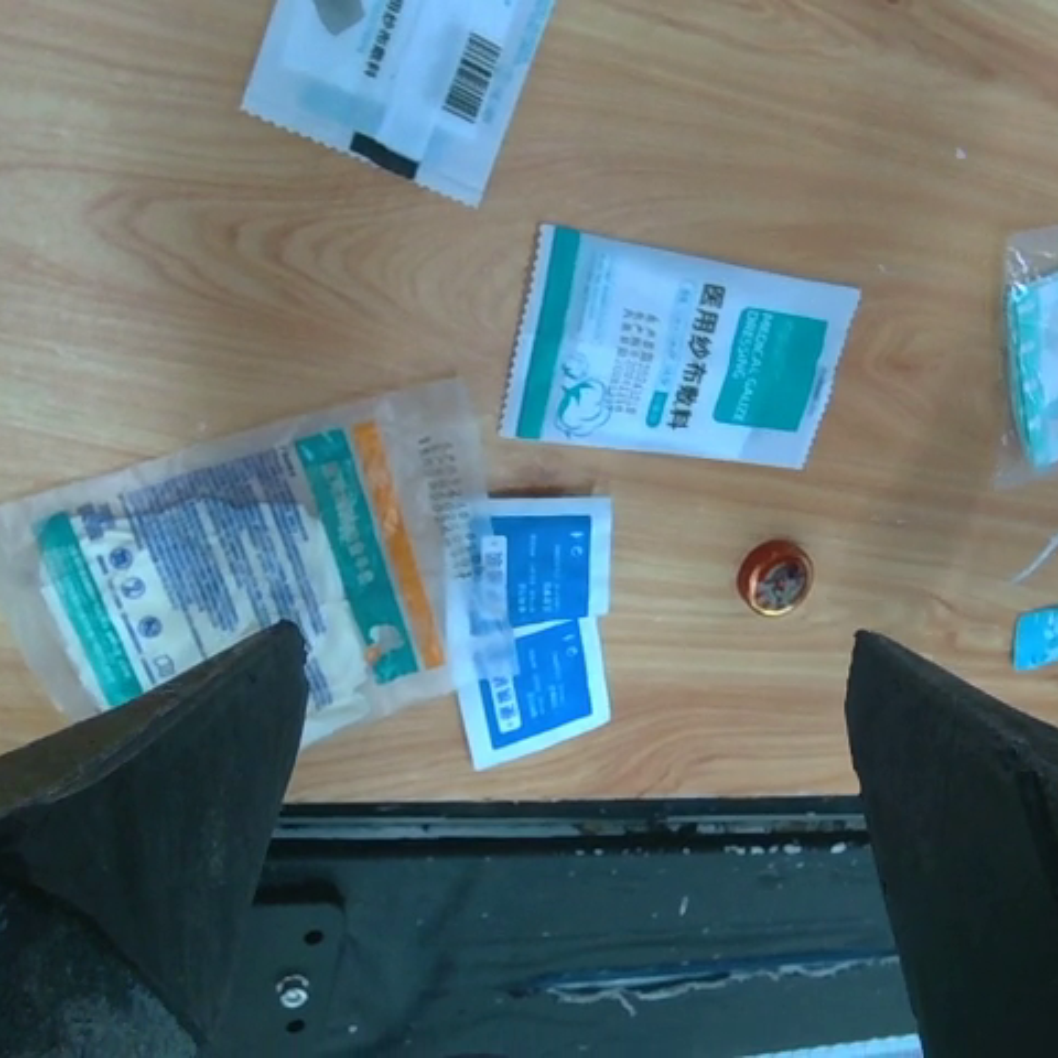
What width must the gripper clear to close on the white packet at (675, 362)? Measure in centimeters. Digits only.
5.8
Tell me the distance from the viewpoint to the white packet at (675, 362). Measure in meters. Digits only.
0.278
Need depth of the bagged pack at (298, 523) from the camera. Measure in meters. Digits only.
0.260
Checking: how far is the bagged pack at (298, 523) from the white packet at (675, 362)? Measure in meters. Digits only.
0.116
